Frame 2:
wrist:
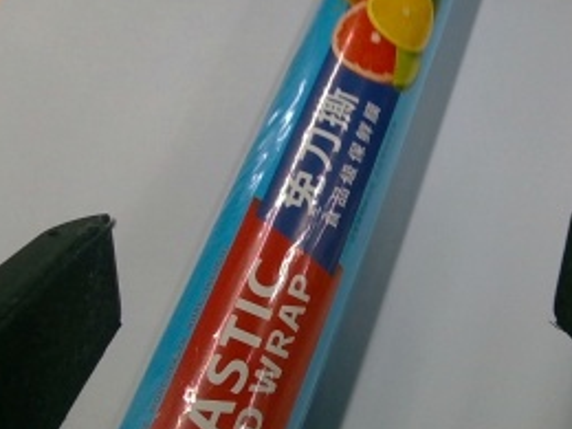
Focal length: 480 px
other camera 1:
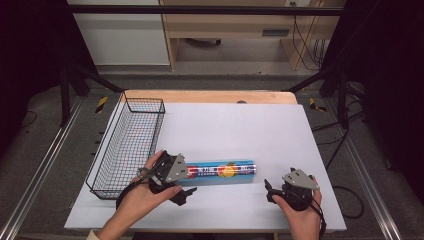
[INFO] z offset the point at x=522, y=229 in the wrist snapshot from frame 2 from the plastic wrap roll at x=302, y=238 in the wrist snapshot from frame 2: 3.6cm.
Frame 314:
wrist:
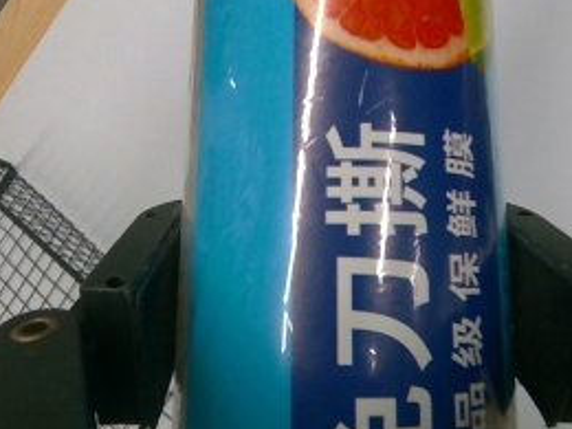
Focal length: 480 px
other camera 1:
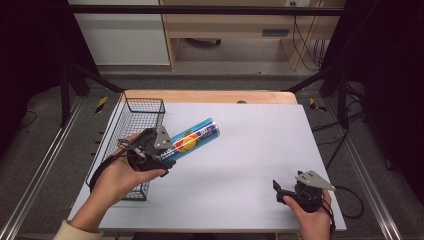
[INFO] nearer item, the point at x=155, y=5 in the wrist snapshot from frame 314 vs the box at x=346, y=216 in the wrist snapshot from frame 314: The box at x=346, y=216 in the wrist snapshot from frame 314.
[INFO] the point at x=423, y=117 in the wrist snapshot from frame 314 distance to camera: 6.8cm.
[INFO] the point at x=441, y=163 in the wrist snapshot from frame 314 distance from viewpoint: 6.8cm.
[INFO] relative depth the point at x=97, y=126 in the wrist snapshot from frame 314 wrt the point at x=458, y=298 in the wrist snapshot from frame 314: 28.2cm.
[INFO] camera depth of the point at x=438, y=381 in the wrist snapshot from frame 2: 17.9cm.
